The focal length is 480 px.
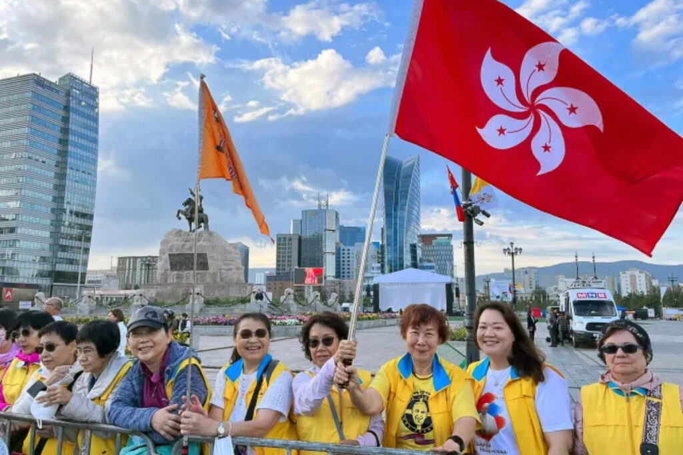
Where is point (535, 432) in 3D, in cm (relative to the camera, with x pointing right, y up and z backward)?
(106, -112, -265)

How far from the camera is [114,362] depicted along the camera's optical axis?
3357 millimetres

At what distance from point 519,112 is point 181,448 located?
10.8 ft

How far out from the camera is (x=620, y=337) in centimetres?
272

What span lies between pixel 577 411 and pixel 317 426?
4.96ft

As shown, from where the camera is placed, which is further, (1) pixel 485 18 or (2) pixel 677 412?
(1) pixel 485 18

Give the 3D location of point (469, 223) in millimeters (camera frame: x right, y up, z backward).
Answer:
(2088, 65, -7898)

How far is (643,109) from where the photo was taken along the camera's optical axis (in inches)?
143

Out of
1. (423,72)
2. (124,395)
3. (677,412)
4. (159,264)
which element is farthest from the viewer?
(159,264)

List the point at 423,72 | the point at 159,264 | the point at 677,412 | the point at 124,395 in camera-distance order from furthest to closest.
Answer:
the point at 159,264 → the point at 423,72 → the point at 124,395 → the point at 677,412

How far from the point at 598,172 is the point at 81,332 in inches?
154

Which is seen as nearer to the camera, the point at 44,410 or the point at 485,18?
the point at 44,410

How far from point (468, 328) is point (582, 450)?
5.05m

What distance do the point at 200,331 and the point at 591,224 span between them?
73.7 ft

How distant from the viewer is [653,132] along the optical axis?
143 inches

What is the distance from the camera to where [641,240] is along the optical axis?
350 centimetres

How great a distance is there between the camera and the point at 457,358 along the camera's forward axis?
32.3 ft

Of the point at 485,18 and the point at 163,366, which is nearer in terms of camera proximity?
the point at 163,366

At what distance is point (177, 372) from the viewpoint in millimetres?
2920

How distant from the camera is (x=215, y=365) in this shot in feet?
39.5

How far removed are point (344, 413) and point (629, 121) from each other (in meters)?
3.00

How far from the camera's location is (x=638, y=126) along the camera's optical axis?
3650mm

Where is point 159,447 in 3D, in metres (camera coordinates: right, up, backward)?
(-1.04, -1.26, -2.76)
